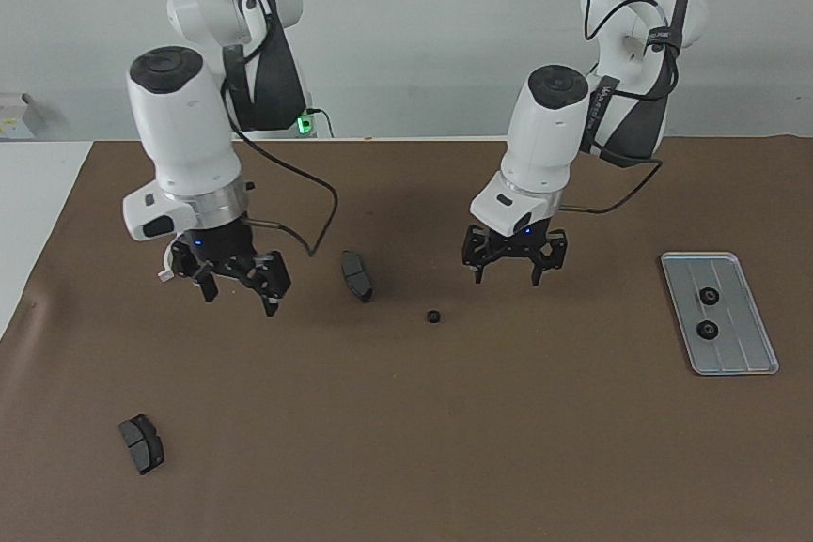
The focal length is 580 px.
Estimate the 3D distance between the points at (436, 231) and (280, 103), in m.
0.499
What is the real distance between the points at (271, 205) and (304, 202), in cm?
6.5
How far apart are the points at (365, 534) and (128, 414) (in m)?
0.409
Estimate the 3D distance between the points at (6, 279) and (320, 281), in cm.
55.3
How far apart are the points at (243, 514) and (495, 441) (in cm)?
37.1
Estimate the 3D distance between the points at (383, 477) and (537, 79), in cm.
58.6
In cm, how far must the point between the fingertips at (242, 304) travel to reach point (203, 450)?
24.6
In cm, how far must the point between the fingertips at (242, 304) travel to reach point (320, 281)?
25.0
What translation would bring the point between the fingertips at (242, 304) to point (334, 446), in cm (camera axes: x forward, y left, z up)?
7.5, -11.0, -21.9
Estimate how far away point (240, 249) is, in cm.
68.5
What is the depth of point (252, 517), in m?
0.800
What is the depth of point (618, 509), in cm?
81.3
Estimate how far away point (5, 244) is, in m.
1.060
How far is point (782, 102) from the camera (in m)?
2.032
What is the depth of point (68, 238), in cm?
107.3
